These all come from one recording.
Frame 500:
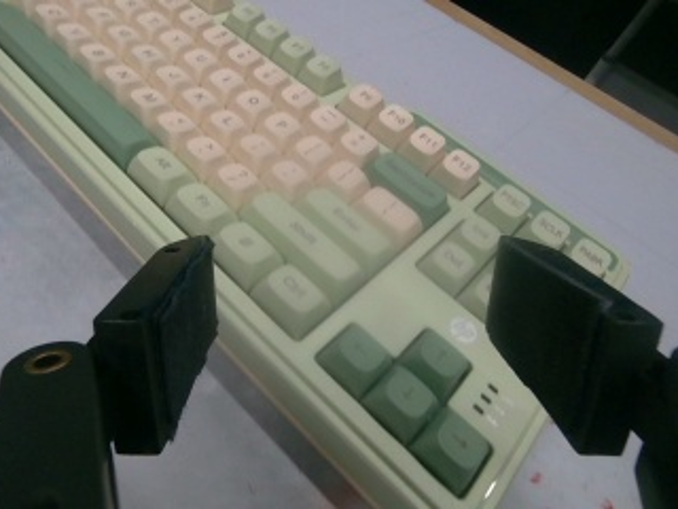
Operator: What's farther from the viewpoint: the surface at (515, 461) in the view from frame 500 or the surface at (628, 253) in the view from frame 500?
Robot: the surface at (628, 253) in the view from frame 500
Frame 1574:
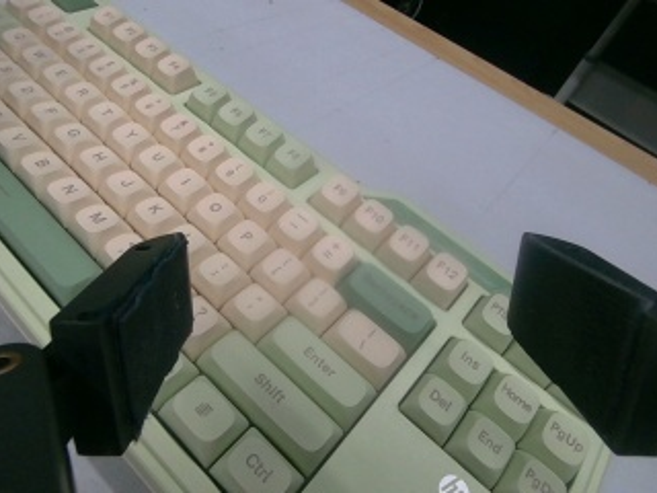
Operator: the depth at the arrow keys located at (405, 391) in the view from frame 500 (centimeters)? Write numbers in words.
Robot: fourteen centimetres
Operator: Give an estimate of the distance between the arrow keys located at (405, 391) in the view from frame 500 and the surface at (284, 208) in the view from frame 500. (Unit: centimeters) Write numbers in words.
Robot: eight centimetres
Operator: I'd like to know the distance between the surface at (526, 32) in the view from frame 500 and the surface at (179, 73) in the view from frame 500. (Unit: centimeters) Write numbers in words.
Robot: one hundred sixty-nine centimetres
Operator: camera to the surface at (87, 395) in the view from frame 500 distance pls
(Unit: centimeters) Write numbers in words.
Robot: six centimetres
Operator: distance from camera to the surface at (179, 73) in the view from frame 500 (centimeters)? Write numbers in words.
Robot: twenty centimetres
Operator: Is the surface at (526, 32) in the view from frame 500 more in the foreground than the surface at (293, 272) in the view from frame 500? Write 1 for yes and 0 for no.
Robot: 0
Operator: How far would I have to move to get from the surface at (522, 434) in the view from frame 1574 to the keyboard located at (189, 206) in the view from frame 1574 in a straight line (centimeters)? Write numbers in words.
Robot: fifteen centimetres
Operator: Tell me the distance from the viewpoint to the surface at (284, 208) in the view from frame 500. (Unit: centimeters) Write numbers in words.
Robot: seventeen centimetres
